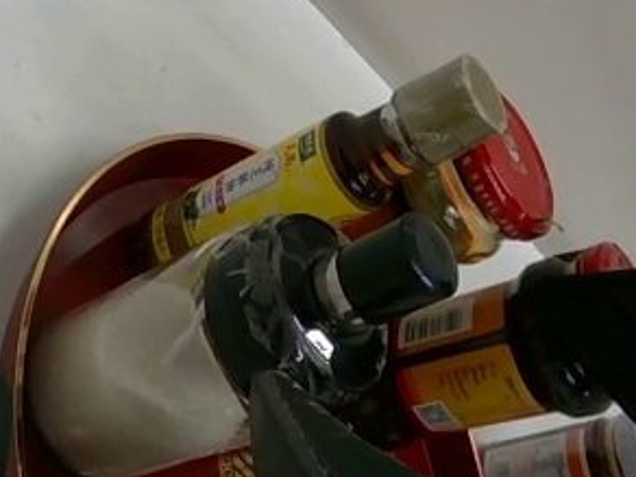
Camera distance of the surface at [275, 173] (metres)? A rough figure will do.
0.31
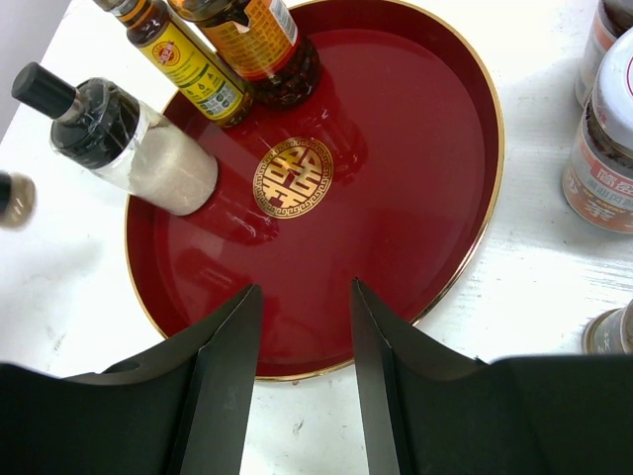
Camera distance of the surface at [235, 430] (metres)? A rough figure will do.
0.10
